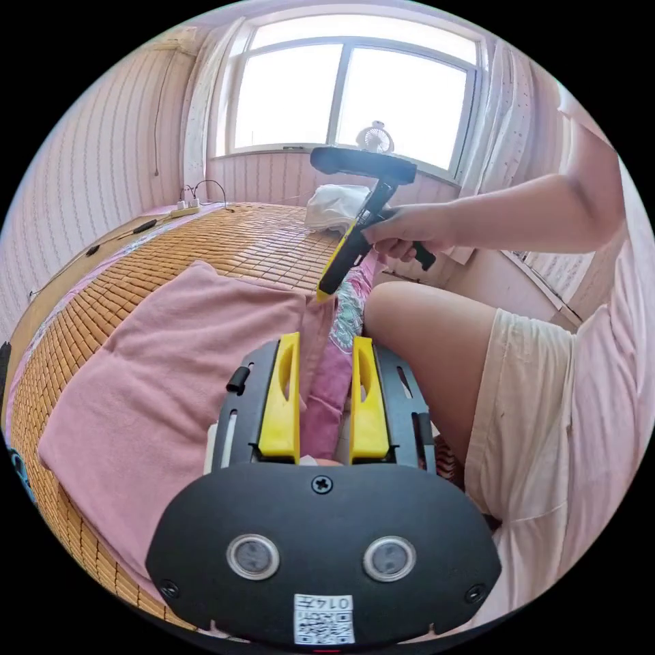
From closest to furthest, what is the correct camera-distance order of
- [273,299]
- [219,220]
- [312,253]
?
1. [273,299]
2. [312,253]
3. [219,220]

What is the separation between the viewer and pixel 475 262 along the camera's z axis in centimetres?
122.6

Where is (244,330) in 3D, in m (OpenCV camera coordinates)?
(-0.120, -0.005, 0.256)

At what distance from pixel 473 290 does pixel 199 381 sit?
167.0cm

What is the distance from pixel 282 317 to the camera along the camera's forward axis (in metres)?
0.28

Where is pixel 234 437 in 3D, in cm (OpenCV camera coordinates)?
(-3.6, 3.9, 6.2)

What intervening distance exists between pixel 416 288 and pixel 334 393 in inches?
9.64

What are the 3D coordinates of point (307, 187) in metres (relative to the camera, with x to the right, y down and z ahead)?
(-0.202, -1.298, 1.407)

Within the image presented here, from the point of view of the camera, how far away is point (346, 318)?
387 millimetres

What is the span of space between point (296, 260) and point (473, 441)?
54.6 cm

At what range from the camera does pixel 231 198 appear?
157.4cm

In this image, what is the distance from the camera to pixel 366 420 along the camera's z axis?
0.07m

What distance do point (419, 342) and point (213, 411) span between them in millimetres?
303

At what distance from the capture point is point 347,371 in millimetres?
328

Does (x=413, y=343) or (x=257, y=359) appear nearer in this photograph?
(x=257, y=359)

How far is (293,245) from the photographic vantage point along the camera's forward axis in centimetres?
58.1

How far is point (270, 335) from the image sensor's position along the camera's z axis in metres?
0.26

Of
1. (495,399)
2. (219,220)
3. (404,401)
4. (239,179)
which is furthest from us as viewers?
(239,179)

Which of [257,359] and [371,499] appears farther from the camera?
[257,359]

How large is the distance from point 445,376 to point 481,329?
0.08 meters

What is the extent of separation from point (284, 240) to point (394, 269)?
57.33 inches

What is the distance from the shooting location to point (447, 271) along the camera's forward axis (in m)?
1.62

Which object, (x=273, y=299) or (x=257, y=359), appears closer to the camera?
(x=257, y=359)
